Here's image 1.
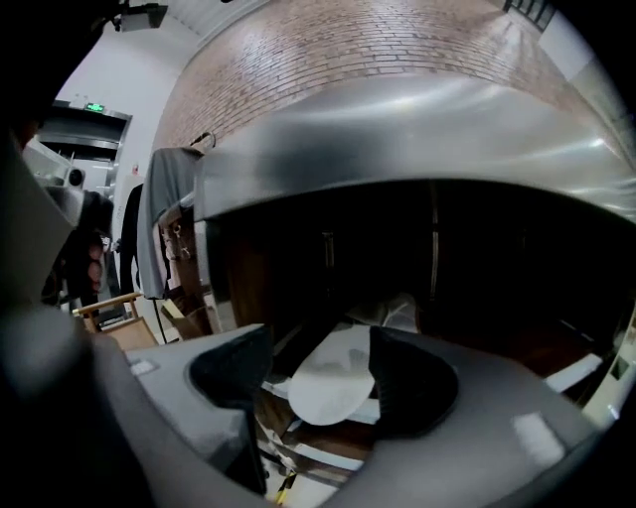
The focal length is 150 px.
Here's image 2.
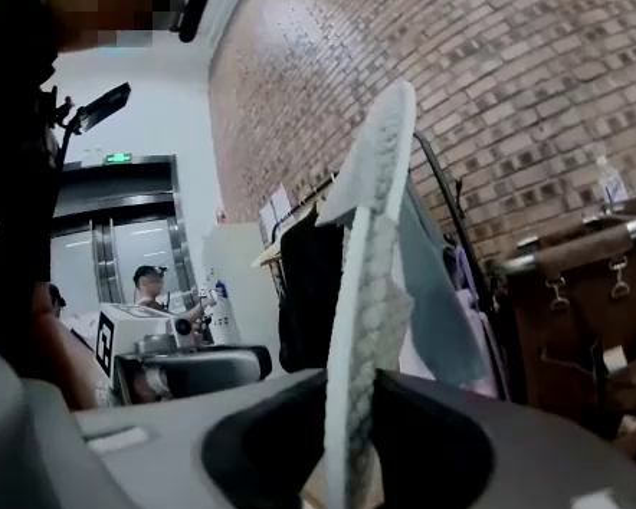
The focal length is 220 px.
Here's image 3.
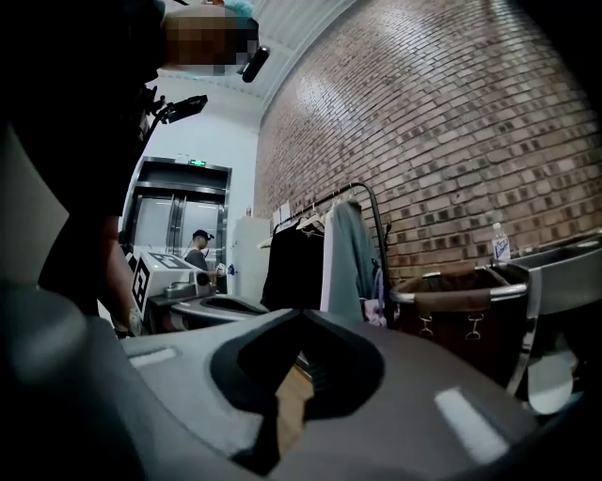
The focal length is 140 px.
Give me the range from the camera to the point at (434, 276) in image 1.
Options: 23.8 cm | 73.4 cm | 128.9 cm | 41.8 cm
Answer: 41.8 cm
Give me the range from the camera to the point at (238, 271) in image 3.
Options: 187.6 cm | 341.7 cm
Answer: 187.6 cm
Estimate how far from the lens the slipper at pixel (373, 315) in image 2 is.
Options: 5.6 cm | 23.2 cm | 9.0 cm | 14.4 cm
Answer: 9.0 cm
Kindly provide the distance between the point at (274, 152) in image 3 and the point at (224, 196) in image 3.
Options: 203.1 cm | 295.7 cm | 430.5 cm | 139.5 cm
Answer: 139.5 cm
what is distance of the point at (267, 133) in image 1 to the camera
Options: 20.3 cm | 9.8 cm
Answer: 9.8 cm
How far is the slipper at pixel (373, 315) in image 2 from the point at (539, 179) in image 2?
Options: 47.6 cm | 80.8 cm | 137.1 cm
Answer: 80.8 cm
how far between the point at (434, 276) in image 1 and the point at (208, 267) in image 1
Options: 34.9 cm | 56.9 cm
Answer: 56.9 cm
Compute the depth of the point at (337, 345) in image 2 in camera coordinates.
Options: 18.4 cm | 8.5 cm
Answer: 8.5 cm
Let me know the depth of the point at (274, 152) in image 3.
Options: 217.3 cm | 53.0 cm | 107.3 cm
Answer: 217.3 cm
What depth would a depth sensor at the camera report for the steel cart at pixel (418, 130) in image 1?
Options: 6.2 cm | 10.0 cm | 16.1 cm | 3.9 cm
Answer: 6.2 cm
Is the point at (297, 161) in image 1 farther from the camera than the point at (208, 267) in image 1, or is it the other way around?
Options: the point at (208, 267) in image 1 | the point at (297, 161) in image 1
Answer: the point at (208, 267) in image 1
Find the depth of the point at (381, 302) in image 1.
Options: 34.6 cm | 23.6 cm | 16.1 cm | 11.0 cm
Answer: 34.6 cm
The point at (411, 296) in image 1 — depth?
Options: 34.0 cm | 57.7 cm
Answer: 34.0 cm
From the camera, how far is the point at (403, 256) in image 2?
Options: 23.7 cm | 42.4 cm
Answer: 42.4 cm
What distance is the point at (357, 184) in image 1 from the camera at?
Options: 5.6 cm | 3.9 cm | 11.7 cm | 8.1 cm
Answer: 8.1 cm
